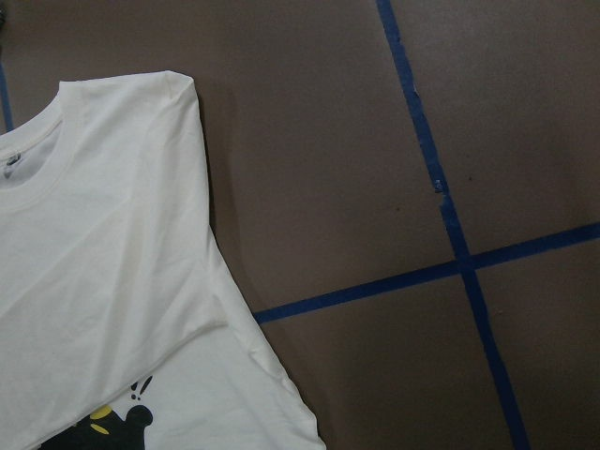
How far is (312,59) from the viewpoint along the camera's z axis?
1.158 ft

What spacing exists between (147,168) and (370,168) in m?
0.20

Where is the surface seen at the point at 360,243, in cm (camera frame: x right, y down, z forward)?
(4.6, 1.5, 33.3)

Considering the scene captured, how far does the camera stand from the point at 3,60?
18.59 inches

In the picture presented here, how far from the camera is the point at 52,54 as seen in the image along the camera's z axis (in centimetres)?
44.8

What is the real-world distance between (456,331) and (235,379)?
17.9 cm

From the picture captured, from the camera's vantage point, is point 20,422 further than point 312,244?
Yes

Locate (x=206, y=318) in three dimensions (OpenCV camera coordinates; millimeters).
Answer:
(-80, 80, 366)

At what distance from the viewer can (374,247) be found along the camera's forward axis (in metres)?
0.33

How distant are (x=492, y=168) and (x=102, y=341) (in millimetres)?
364

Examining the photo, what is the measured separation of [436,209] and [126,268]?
10.99 inches

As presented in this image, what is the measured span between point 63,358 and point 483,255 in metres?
0.39

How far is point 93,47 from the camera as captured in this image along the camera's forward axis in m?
0.43

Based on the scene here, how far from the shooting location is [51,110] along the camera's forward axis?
17.54 inches

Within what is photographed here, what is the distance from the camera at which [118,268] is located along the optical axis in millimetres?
406

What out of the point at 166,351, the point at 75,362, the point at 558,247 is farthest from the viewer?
the point at 75,362

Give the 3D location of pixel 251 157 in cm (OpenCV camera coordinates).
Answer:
(-4.2, -5.7, 36.9)

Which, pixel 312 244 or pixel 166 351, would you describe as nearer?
pixel 312 244

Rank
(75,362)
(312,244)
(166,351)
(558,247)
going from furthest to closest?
(75,362), (166,351), (312,244), (558,247)

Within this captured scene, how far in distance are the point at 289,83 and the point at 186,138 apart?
0.10m

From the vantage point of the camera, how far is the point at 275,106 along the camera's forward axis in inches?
14.28

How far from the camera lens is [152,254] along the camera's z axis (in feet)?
1.29

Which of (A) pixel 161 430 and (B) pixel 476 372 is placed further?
(A) pixel 161 430
